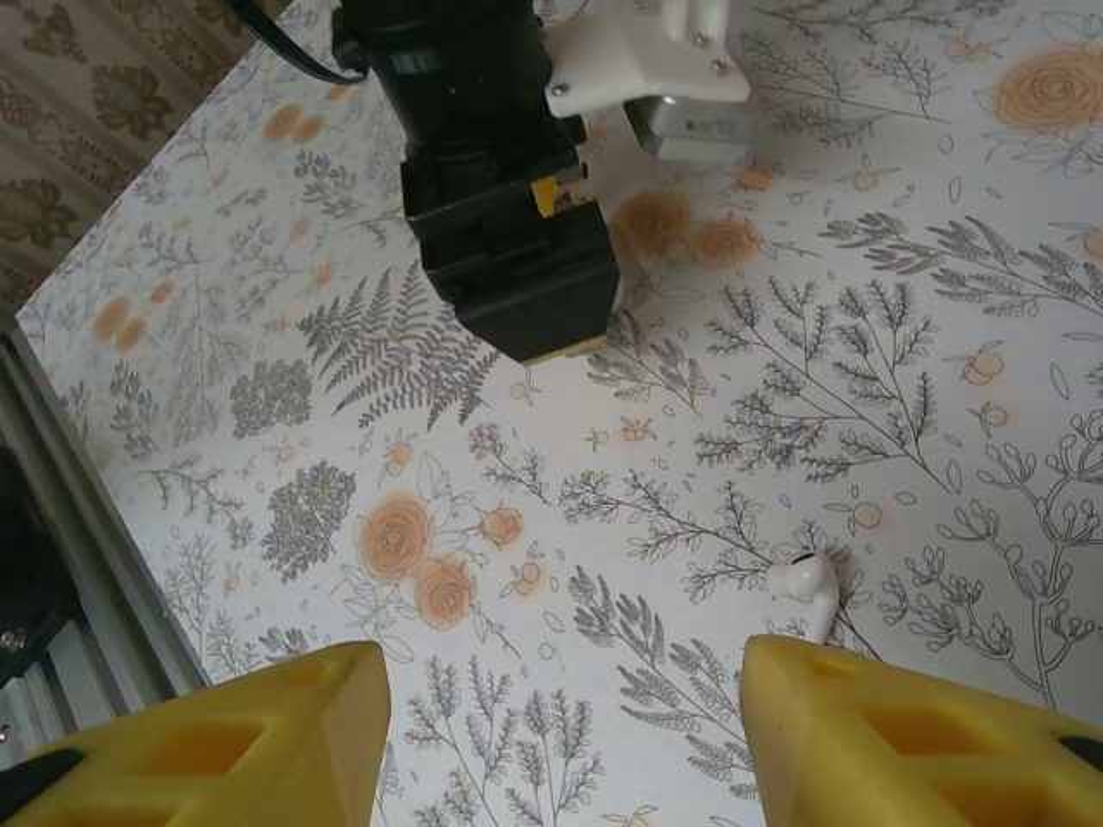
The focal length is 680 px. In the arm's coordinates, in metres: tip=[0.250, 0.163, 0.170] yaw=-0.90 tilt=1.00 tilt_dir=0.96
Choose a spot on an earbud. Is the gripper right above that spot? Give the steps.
Earbud: at (805, 578)
Where the gripper would land: (753, 730)
Error right in the image: about 0.026 m
Error up in the image: about 0.044 m
Image right, in the arm's axes = (cos(yaw), sin(yaw)) = (cos(-0.90), sin(-0.90)) = (0.622, -0.783)
Image up, in the arm's axes = (-sin(yaw), cos(yaw)) = (0.783, 0.622)
Move = error right * image right + error up * image up = 0.026 * (0.622, -0.783) + 0.044 * (0.783, 0.622) = (0.051, 0.007) m
Target = tip + move = (0.250, 0.163) + (0.051, 0.007) = (0.301, 0.170) m
Distance to move = sqrt(0.051^2 + 0.007^2) = 0.051 m
Lined up (within 0.02 m)? 0.051 >= 0.02, so no
